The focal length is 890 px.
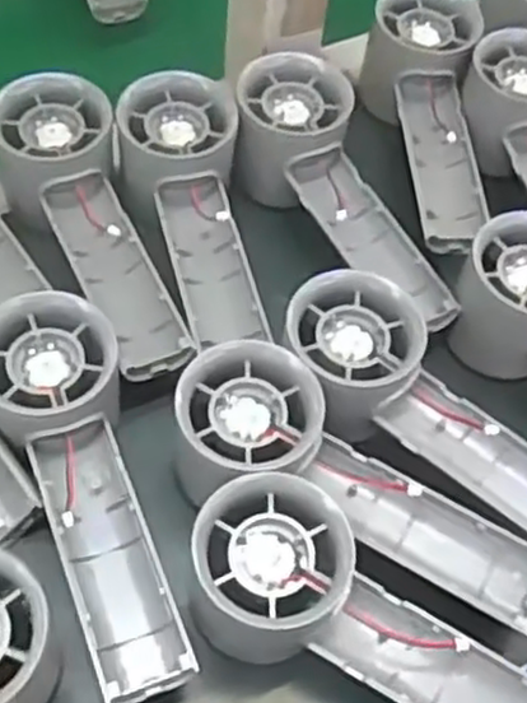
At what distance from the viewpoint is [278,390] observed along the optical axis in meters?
0.358

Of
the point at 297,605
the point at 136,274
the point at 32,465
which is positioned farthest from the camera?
the point at 136,274

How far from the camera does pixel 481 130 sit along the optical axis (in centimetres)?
47.7

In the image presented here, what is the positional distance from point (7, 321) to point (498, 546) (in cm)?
21.5

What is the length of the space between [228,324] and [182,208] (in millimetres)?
71

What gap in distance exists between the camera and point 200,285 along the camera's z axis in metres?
0.402

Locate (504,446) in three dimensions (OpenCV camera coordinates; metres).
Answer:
(0.101, 0.040, 0.378)

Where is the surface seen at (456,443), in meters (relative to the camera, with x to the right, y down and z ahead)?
(0.082, 0.039, 0.382)

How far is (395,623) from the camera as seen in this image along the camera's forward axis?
0.329m

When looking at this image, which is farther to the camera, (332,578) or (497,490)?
(497,490)

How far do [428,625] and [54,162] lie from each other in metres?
0.258

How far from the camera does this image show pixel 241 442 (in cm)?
34.5

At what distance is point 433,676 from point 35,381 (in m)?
0.189

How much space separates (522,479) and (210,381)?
13.7 cm

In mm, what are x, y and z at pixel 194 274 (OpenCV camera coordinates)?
(-33, -36, 418)

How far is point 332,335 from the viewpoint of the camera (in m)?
0.376

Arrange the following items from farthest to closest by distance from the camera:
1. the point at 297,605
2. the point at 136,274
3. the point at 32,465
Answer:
the point at 136,274 → the point at 32,465 → the point at 297,605

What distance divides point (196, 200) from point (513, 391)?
175 millimetres

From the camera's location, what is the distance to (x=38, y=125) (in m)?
0.422

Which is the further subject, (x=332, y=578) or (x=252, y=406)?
(x=252, y=406)

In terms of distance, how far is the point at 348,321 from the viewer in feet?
1.260

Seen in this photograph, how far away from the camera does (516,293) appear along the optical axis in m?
0.396

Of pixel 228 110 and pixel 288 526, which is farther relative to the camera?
pixel 228 110
